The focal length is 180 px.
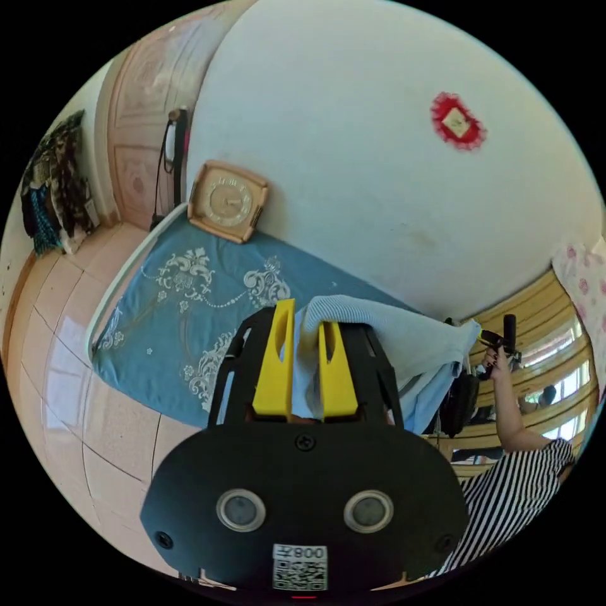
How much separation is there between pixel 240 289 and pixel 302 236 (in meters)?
0.428

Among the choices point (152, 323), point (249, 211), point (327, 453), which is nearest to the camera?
point (327, 453)

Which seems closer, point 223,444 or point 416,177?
point 223,444

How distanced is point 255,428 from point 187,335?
2.106 feet

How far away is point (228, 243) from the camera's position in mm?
756

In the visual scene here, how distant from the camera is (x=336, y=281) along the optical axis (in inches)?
38.20

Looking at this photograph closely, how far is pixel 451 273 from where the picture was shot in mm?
914

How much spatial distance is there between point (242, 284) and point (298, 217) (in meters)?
0.416

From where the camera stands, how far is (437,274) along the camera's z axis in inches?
37.55

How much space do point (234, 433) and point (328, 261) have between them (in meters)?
1.025

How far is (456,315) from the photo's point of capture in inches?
51.76

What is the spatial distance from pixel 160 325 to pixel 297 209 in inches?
29.70

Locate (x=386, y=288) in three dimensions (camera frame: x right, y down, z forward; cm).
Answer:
(55.9, -14.1, 114.2)

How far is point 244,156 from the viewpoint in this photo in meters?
0.556

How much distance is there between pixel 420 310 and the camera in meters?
1.324

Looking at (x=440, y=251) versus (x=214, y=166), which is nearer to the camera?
(x=214, y=166)

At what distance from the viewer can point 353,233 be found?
828 mm

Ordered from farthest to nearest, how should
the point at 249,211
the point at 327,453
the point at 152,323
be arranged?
1. the point at 249,211
2. the point at 152,323
3. the point at 327,453

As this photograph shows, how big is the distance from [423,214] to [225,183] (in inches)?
35.98

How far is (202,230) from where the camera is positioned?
0.721 meters

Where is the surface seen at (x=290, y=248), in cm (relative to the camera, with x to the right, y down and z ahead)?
(-8.3, -32.2, 91.2)

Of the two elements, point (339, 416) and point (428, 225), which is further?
point (428, 225)

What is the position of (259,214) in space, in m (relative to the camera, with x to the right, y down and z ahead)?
(-0.206, -0.421, 0.717)
